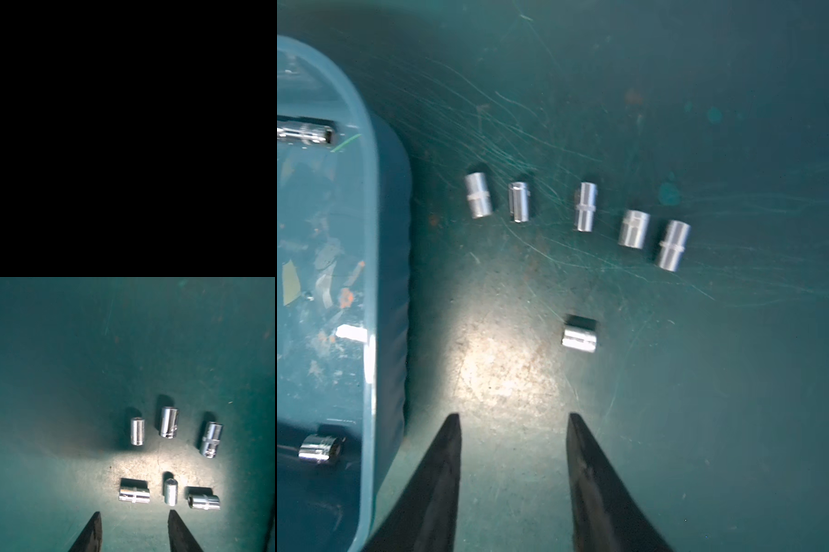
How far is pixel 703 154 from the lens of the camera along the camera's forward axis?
0.187 meters

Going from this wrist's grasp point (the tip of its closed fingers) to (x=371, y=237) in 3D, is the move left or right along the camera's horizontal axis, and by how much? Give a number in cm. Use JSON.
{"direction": "left", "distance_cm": 6.1}

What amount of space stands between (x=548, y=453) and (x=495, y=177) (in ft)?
0.552

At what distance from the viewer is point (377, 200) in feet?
0.388

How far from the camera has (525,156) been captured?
181 millimetres

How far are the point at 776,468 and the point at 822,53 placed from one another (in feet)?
0.722

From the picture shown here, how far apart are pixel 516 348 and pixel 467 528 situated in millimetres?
127

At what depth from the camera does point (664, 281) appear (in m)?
0.195

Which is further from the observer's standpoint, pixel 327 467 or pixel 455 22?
pixel 327 467

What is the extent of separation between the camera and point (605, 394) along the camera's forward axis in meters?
0.203

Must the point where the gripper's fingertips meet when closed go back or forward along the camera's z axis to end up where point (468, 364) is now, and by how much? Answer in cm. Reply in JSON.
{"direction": "forward", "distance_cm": 10.0}

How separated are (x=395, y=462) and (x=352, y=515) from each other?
0.115 feet

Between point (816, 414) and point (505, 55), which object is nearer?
point (505, 55)

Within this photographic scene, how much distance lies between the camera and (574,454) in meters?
0.089

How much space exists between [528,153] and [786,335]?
0.587 ft

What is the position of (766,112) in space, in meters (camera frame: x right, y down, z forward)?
(0.113, -0.083, 0.187)

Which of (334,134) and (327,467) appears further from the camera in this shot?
(327,467)

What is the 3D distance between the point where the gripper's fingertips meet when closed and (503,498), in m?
0.148

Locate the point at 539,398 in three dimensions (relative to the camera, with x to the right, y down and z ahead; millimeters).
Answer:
(-11, 73, 201)

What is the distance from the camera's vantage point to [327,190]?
0.570 ft

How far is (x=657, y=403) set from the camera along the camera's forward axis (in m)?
0.205

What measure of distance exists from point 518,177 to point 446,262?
0.213ft

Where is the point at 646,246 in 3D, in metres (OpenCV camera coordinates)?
(0.052, -0.017, 0.192)

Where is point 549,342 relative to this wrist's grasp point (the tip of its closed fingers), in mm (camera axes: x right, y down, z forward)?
(11, -10, 102)

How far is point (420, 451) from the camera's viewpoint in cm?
20.2
